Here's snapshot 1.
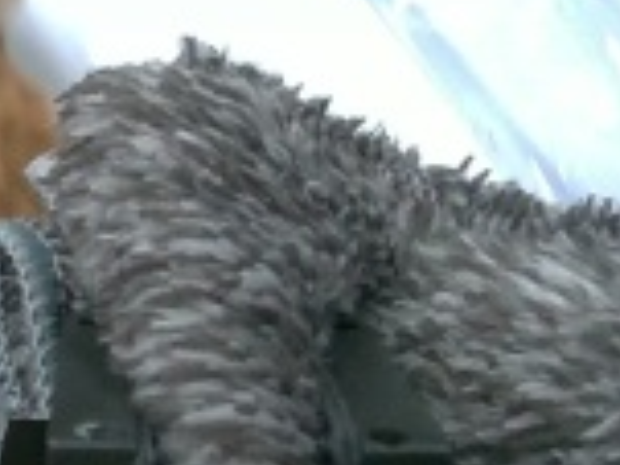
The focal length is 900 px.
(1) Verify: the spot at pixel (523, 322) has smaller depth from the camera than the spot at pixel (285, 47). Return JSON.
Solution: {"value": true}
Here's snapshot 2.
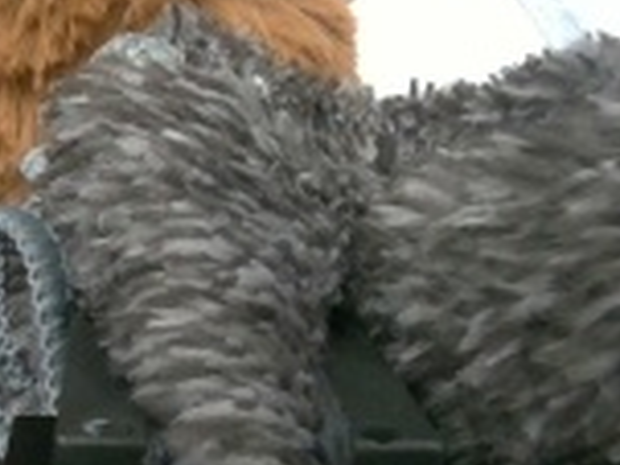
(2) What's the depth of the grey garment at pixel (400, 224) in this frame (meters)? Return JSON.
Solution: {"value_m": 0.103}
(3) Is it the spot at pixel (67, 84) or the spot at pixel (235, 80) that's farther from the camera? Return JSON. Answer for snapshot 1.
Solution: {"value": "spot at pixel (67, 84)"}
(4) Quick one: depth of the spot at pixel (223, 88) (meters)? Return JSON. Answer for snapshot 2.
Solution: {"value_m": 0.104}
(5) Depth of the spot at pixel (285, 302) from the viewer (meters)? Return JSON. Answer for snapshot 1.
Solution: {"value_m": 0.092}
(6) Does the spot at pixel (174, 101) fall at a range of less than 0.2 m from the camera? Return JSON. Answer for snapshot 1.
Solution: {"value": true}
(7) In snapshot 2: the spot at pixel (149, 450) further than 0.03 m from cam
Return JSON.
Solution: {"value": true}
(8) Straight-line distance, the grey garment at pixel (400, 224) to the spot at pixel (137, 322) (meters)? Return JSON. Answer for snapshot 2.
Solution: {"value_m": 0.033}
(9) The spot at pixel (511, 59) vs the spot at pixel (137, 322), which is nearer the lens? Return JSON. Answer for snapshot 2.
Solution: {"value": "spot at pixel (137, 322)"}
